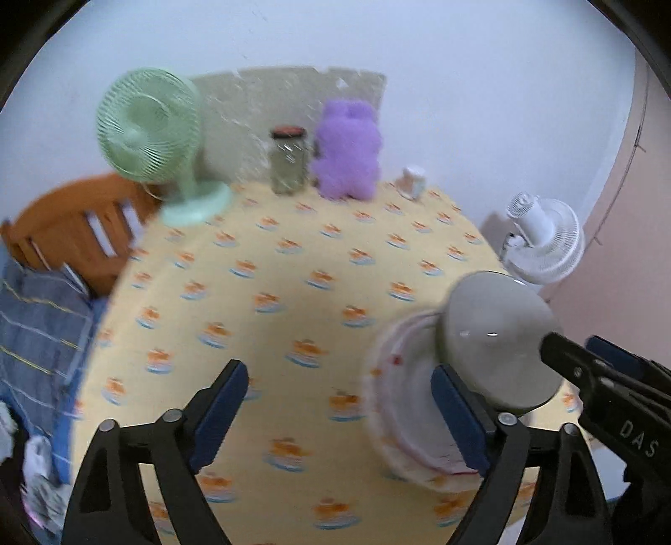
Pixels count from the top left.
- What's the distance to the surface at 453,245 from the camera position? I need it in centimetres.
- About 45.2 cm from the camera.
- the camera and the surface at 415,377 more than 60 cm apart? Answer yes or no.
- no
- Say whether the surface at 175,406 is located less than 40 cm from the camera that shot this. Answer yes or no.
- yes
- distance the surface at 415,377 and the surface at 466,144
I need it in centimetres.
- roughly 62.5 cm
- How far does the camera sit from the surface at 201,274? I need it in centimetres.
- Looks like 35.0 cm.
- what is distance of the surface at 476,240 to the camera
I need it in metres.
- About 0.478 m.
